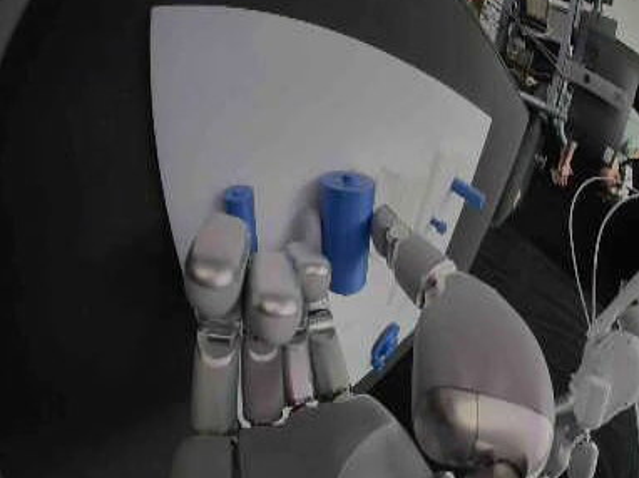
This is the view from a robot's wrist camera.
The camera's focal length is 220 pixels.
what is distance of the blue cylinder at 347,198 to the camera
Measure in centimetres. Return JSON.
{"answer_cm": 11.8}
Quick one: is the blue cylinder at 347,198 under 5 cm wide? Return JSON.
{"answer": true}
